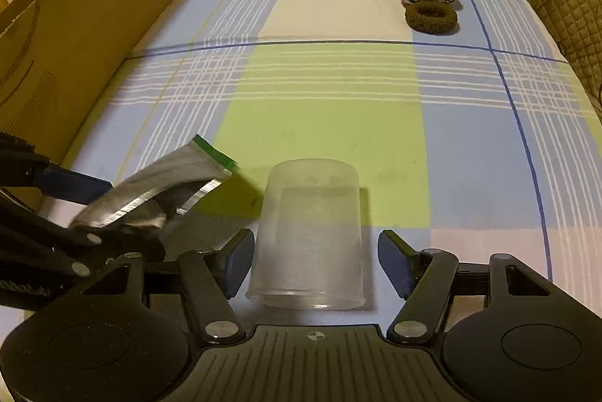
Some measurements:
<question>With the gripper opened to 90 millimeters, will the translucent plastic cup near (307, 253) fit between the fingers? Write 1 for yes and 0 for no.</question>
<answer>1</answer>
